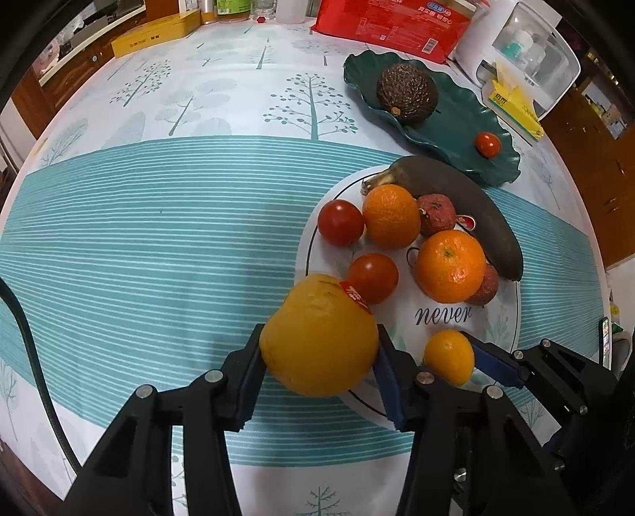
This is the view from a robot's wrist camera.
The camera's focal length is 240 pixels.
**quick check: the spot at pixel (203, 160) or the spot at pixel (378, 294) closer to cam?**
spot at pixel (378, 294)

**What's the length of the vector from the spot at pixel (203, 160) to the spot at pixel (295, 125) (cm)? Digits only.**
8.2

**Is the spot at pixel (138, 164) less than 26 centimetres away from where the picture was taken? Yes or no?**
yes

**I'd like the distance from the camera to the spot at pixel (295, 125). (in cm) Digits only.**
18.1

